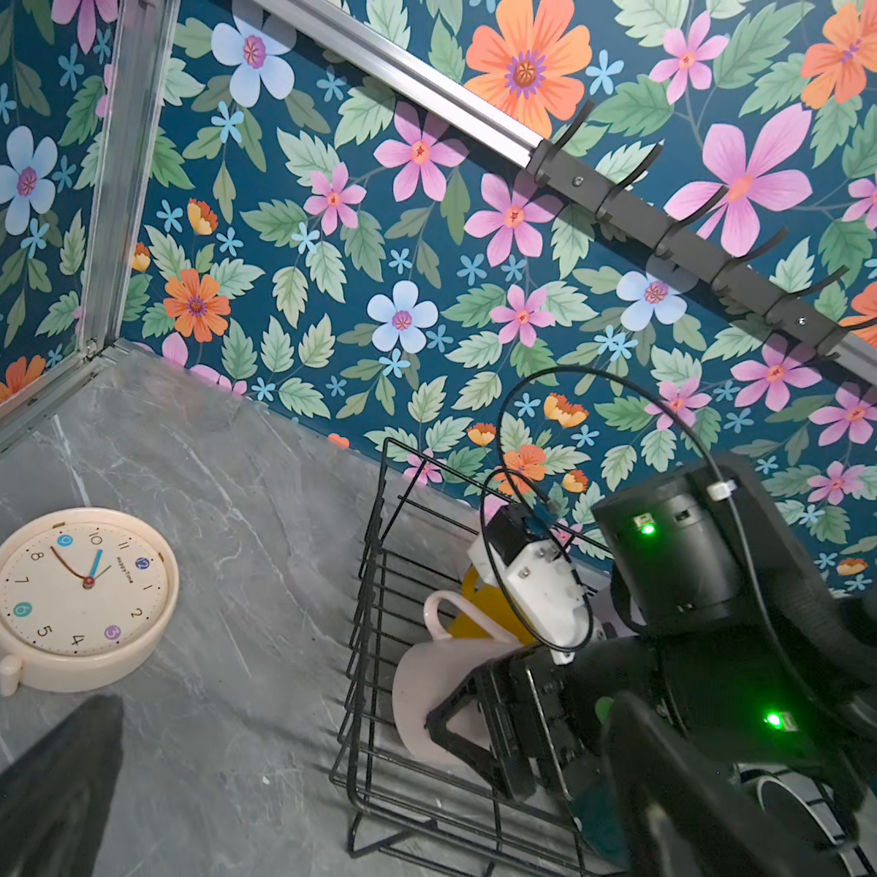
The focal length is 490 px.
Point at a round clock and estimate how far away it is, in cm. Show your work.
Position in the image: (74, 589)
Edge pixels: (46, 515), (109, 682)
Size in pixels = sqrt((109 - 46)^2 + (682 - 515)^2) = 178 px
Actual size: about 12.9 cm
Depth = focal length * actual size / size in pixels = 490 * 12.9 / 178 = 35.5 cm
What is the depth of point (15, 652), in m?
0.302
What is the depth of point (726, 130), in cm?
48.8
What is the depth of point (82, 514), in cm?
38.8
